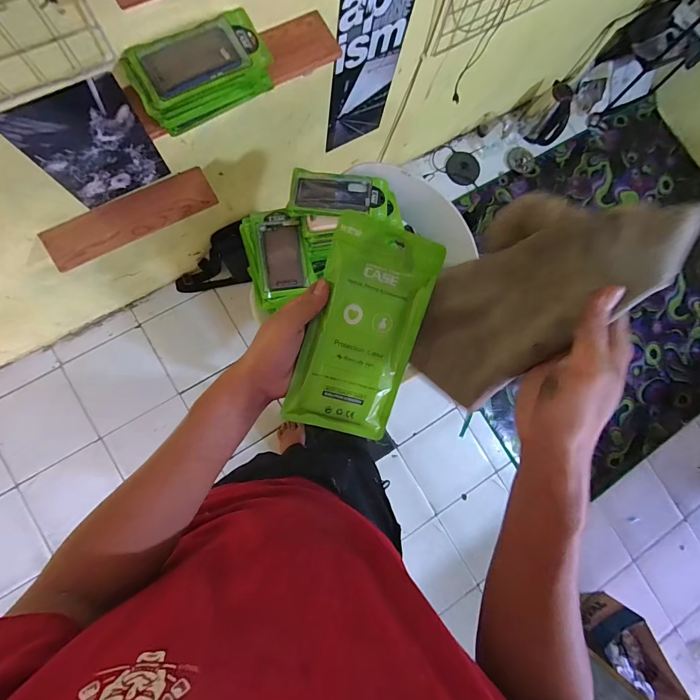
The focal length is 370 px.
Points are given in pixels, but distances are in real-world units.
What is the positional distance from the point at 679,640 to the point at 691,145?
2.112 metres

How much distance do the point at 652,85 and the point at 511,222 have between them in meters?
2.082

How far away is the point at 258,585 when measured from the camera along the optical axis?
0.967 ft

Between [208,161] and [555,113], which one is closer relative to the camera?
[208,161]

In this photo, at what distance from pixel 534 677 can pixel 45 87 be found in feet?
3.111

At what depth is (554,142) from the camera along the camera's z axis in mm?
1590

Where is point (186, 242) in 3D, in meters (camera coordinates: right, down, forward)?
(-0.531, -0.347, 1.173)

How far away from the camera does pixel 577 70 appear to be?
1534mm

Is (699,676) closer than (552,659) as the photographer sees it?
No

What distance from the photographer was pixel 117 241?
84.5 cm

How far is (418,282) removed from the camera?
1.225 ft

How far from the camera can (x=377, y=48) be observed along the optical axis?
866mm

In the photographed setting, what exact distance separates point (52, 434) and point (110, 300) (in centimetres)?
50.6

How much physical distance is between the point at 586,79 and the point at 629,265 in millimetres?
1919

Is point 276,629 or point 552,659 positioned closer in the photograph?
point 276,629

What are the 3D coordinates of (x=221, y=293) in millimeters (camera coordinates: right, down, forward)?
(-487, -213, 1375)

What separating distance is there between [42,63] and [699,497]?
95.15 inches

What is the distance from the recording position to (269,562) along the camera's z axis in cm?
32.1

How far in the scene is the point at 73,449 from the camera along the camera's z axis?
1.263 m

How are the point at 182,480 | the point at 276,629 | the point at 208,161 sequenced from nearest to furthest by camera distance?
the point at 276,629, the point at 182,480, the point at 208,161

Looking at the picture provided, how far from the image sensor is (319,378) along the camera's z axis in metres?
0.365

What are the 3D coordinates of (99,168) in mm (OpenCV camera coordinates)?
(-524, -379, 752)

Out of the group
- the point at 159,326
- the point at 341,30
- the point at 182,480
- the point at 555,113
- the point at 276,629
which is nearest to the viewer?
the point at 276,629
